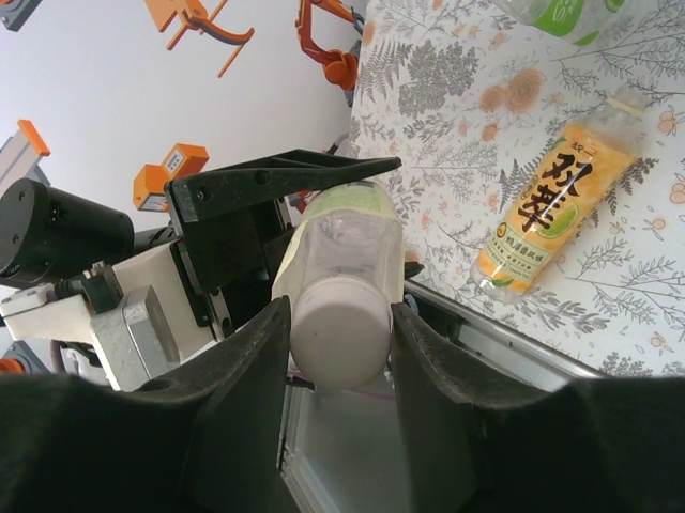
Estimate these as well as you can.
**Where along the depth axis is the amber bottle at (541, 208), counting from the camera?**
36.8 centimetres

**How far does the amber bottle at (541, 208) sit from the bench at (450, 160)?**
20.3 centimetres

**Depth reading at pixel (347, 107)?**
83.4 centimetres

**Give the 3D distance separating pixel (232, 131) and the pale cap at (340, 340).**
67.5 centimetres

